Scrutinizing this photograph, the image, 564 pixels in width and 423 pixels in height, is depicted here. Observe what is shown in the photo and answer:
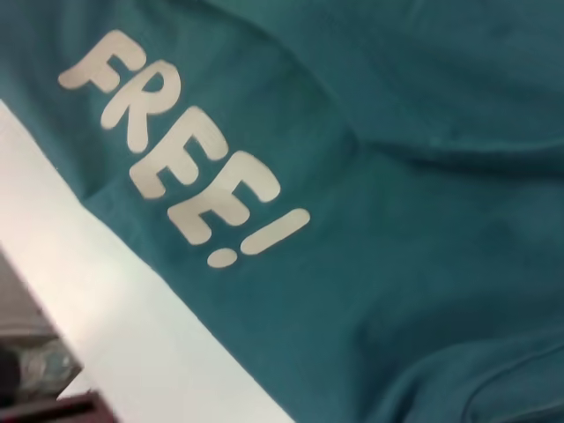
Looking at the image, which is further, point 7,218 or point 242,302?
point 7,218

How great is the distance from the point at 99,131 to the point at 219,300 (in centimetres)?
12.4

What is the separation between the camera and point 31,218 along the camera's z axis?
0.31 meters

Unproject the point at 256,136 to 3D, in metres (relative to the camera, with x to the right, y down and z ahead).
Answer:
(-0.016, -0.039, 0.273)

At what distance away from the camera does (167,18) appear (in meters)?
0.30

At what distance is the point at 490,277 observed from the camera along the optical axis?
0.736 feet

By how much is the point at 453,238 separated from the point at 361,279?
4.4cm

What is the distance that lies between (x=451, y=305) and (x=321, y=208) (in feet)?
0.24

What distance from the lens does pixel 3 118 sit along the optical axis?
0.33 meters

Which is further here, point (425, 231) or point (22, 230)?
point (22, 230)

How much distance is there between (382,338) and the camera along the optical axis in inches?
8.98

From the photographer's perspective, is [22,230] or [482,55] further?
[22,230]

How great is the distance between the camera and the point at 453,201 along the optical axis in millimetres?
239

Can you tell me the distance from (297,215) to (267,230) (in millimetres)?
17

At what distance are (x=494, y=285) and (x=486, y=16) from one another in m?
0.12

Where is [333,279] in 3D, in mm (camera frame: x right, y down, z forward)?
(21, 31, 244)

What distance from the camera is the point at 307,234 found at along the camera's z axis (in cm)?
25.6

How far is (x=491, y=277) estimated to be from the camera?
22.4cm

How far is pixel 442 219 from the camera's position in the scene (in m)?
0.24

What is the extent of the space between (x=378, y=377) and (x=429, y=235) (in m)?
0.07

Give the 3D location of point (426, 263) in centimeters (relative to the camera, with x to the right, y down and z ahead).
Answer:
(6.1, 2.2, 23.3)
